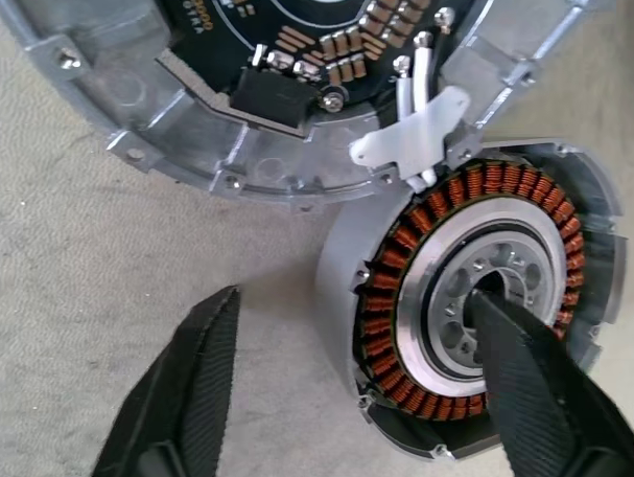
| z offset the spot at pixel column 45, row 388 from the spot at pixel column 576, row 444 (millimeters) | 31 |
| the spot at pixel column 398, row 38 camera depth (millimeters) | 75 |
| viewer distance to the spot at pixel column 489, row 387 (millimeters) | 92 |
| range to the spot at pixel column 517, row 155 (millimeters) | 108 |
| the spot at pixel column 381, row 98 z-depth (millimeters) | 79 |
